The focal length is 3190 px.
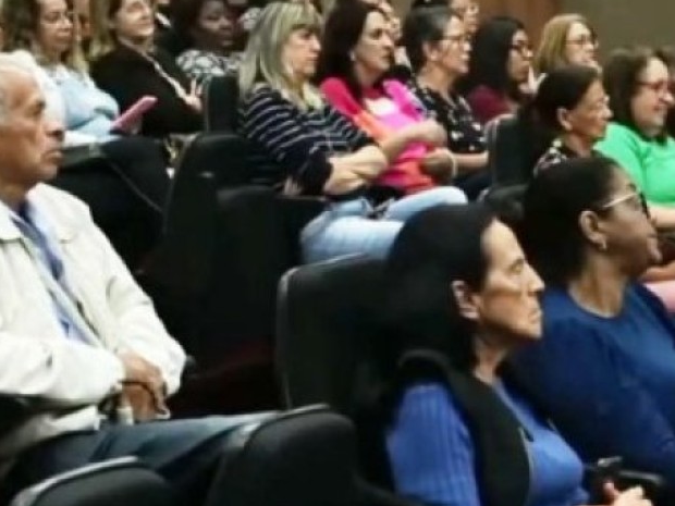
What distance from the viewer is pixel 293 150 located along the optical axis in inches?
334

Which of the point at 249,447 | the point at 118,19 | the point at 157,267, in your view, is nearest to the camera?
the point at 249,447

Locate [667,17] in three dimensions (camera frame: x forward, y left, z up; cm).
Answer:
(1502, -155, 110)

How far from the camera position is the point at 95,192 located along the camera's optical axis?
8.18 meters

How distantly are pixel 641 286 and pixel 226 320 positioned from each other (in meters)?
2.21

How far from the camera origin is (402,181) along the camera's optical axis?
896 cm

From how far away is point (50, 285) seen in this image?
4882 mm

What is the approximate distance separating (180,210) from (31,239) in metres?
2.90

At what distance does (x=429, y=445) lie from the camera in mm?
4315

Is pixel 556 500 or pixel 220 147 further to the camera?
pixel 220 147

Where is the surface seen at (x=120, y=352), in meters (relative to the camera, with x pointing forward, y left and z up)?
(5.09, 0.35, -0.16)

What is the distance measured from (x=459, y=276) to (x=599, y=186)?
840 millimetres

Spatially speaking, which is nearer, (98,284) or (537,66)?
(98,284)

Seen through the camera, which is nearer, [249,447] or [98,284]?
[249,447]

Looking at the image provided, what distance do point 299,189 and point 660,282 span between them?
147cm

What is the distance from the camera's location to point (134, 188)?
323 inches

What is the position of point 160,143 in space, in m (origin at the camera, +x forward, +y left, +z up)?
(8.93, 0.50, 0.31)

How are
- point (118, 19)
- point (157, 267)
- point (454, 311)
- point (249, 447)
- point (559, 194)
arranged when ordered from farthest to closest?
1. point (118, 19)
2. point (157, 267)
3. point (559, 194)
4. point (454, 311)
5. point (249, 447)

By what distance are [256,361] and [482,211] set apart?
2808 mm

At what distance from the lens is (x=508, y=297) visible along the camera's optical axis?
458 cm

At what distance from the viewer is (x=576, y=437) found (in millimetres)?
5101

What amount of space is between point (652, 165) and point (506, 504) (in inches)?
167

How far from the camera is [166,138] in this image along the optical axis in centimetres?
985
